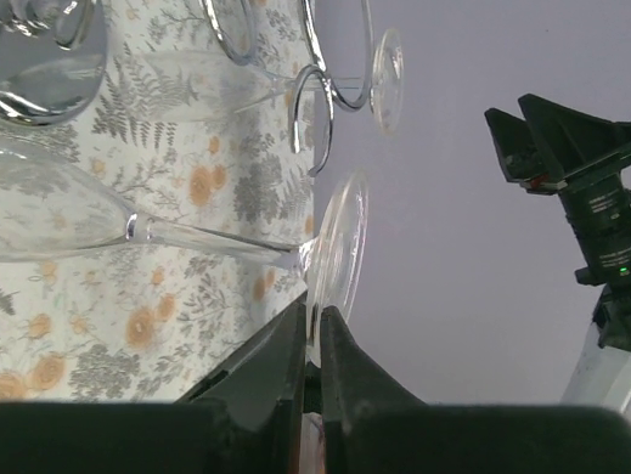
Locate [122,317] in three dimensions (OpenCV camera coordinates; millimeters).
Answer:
(-181, 76, 443)

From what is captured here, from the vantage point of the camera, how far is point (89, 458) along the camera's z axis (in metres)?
0.032

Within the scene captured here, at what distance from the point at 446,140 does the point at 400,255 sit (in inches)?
9.23

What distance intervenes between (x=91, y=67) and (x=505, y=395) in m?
0.894

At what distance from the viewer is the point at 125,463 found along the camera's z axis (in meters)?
0.031

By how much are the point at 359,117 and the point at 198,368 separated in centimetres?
54.7

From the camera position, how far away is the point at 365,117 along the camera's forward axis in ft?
2.915

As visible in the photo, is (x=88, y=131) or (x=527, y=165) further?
(x=527, y=165)

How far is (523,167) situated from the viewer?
50.1cm

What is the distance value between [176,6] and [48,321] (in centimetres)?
32.6

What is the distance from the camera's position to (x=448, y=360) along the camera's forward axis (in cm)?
94.1

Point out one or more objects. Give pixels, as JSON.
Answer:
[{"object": "clear wine glass", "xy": [339, 249]}]

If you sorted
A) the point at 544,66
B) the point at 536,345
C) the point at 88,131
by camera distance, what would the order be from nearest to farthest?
1. the point at 88,131
2. the point at 544,66
3. the point at 536,345

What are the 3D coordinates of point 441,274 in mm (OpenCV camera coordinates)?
(244, 72, 907)

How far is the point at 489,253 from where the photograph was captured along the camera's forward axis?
2.847ft

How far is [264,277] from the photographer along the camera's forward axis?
72.9 centimetres

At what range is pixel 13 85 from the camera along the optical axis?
310mm
